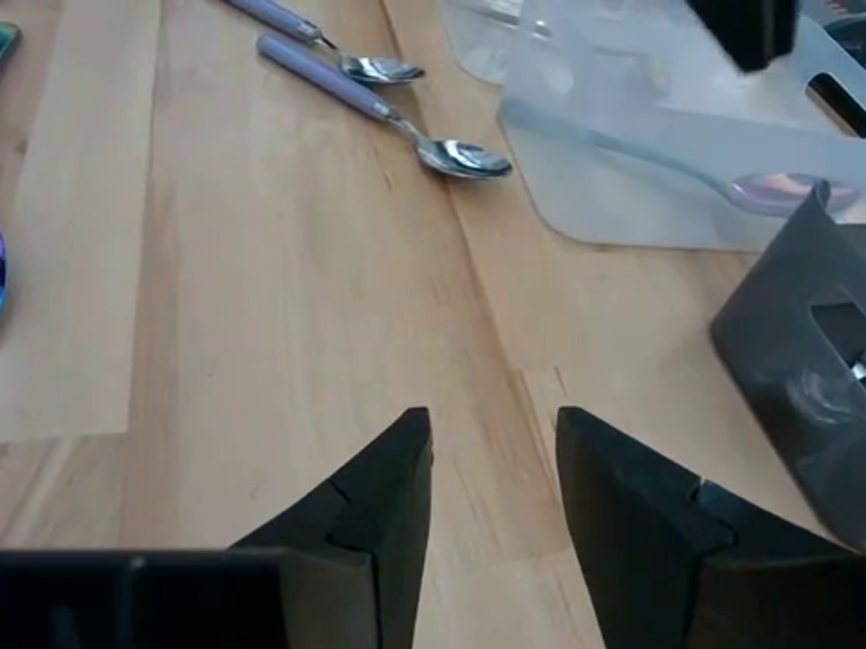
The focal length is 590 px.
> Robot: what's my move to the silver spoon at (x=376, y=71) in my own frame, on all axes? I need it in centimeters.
left 5.1; up 7.5; forward 25.7
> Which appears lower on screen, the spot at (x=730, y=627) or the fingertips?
the spot at (x=730, y=627)
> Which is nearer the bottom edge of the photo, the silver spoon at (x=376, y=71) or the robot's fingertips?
the robot's fingertips
